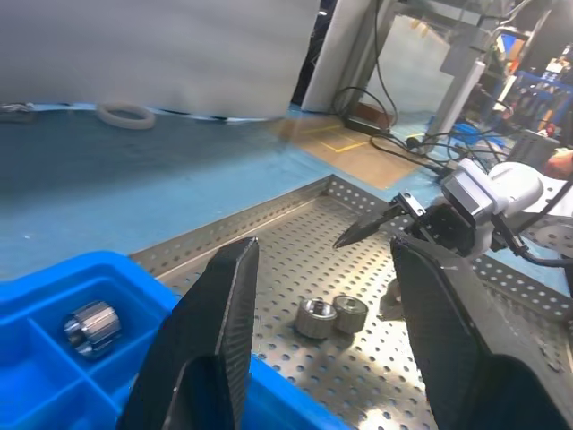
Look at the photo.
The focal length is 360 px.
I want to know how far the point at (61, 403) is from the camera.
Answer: Around 18.0 cm.
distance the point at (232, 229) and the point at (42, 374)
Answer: Around 22.4 cm.
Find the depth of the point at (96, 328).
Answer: Around 21.7 cm.
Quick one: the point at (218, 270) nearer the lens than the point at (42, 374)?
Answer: Yep.
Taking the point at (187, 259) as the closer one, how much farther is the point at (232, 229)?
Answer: Around 5.4 cm.
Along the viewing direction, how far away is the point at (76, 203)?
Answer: Around 37.3 cm.
